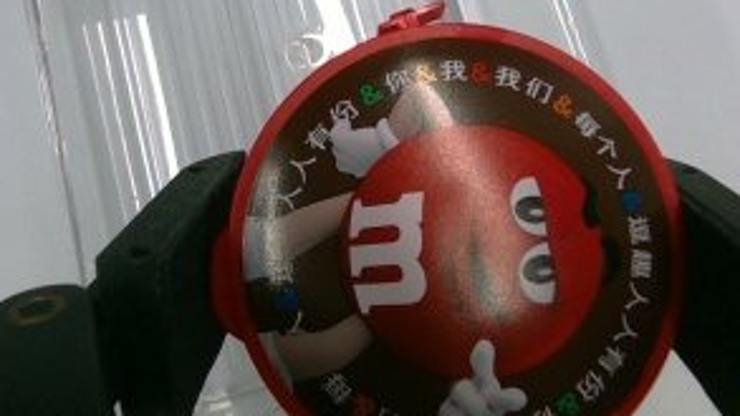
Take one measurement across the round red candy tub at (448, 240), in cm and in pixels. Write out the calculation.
Physical size ≈ 6.3 cm
Edge pixels: (228, 228), (678, 228)
Apparent size = 678 - 228 = 450 px
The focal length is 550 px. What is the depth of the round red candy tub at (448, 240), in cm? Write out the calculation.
Depth = focal length · physical size / apparent size = 550 · 6.3 / 450 = 7.7 cm
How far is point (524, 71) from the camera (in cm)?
7.7
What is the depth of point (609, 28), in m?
0.259
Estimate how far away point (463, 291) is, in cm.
7.6
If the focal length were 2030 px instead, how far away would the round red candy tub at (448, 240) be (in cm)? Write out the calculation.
Depth = focal length · physical size / apparent size = 2030 · 6.3 / 450 = 28.4 cm
